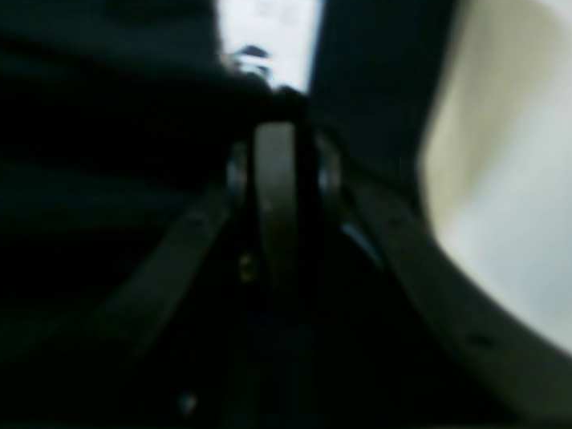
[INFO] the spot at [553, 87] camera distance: 144 millimetres
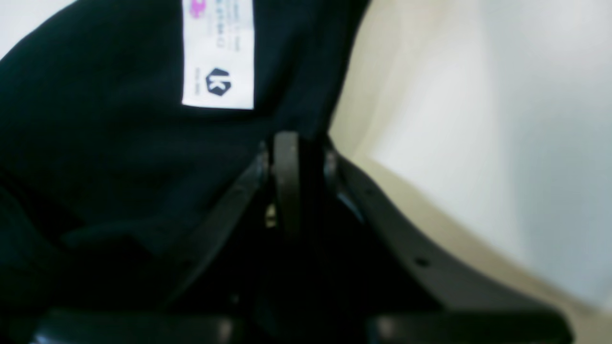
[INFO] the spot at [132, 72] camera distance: 120 millimetres
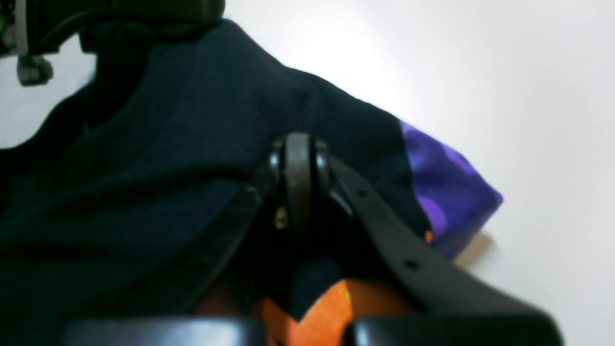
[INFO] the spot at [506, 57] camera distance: 137 millimetres
